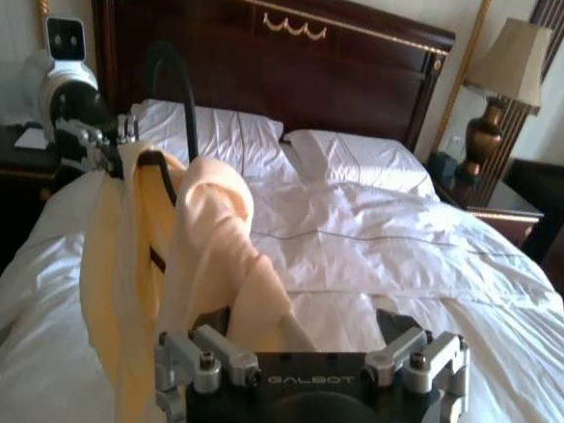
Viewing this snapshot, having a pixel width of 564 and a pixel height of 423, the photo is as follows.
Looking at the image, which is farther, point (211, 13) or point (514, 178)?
point (514, 178)

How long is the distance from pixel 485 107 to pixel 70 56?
8.099 feet

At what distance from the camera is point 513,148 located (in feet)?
7.80

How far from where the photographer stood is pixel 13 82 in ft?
1.57

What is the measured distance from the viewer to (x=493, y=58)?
185.4 cm

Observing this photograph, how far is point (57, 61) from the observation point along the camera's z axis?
0.43 m

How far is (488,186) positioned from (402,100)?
739 mm

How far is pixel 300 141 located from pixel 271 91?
267 millimetres

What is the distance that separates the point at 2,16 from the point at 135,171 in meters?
1.69

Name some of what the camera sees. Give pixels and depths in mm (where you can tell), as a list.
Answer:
- dark headboard [291, 65]: 1716 mm
- shirt [204, 256]: 210 mm
- hook [187, 102]

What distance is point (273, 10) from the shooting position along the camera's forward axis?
1.58 meters

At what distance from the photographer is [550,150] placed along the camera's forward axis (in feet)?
8.15

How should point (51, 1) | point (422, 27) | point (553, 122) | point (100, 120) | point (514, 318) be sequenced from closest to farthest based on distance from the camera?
point (100, 120)
point (514, 318)
point (51, 1)
point (422, 27)
point (553, 122)

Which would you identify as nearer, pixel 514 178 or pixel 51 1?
pixel 51 1

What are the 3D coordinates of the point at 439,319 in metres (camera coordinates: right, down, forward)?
(0.516, 0.266, 1.016)

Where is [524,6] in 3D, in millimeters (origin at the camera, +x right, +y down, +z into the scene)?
(1521, -964, 1942)

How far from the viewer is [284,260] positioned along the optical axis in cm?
100.0

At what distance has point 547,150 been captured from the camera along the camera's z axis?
247.7cm
